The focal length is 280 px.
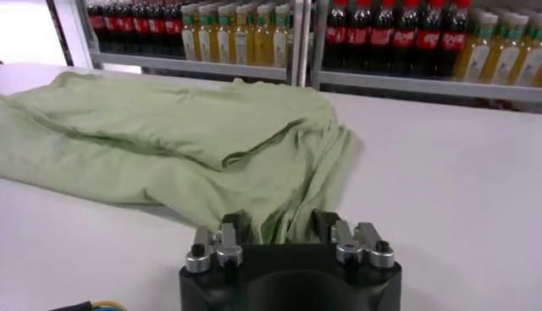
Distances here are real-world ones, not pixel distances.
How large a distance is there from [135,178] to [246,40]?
0.852 meters

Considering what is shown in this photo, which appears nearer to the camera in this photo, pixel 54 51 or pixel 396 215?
pixel 396 215

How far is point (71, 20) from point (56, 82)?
6.092ft

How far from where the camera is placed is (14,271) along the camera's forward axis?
0.658 feet

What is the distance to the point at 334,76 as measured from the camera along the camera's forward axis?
0.970 meters

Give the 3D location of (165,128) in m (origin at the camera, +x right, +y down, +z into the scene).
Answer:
(-0.152, -0.043, 0.393)

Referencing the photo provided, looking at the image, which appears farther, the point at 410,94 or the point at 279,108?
the point at 410,94

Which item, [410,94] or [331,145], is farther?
[410,94]

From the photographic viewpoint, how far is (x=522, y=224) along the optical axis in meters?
0.249

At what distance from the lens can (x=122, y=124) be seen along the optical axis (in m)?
0.394

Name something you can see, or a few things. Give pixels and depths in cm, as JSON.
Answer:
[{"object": "shirt", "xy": [170, 127], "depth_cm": 39.7}]

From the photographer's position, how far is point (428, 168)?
32.3cm

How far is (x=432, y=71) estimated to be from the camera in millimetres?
913

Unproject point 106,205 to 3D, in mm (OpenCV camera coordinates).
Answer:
(-158, 44, 262)

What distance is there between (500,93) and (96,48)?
1549mm

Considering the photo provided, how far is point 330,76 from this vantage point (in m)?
0.973

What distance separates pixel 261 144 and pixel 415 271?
0.217 metres

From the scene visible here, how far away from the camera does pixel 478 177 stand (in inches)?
12.27
